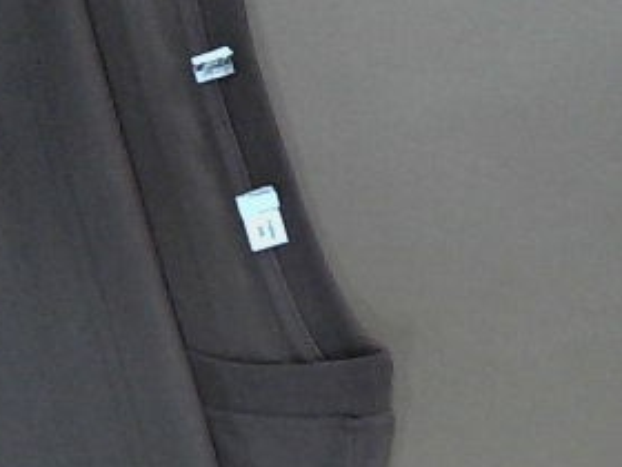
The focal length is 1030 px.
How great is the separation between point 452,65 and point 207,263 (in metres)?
0.102

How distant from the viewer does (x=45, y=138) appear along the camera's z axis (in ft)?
1.169

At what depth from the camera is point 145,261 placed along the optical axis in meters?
0.343

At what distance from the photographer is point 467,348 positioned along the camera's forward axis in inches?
12.59

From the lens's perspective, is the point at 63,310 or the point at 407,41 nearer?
the point at 407,41

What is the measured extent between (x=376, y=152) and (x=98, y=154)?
0.312 ft

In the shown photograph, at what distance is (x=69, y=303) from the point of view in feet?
1.151

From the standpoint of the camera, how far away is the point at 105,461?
1.138ft

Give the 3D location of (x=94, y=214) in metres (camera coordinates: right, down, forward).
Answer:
(-0.073, -0.006, 0.350)

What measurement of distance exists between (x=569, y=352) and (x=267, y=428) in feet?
0.323

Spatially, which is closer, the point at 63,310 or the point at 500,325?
the point at 500,325

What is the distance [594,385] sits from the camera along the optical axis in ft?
1.015

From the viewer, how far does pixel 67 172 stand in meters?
0.353

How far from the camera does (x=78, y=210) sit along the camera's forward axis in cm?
35.1

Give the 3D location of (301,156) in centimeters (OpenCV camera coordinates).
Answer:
(-0.3, -2.5, 33.5)

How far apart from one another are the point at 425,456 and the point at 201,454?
0.239ft

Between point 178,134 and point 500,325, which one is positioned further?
point 178,134

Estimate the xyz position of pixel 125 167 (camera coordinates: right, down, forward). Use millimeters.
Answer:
(-62, -22, 347)

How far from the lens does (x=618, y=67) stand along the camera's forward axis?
308 millimetres

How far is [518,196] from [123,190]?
0.131m

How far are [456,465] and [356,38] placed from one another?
139mm
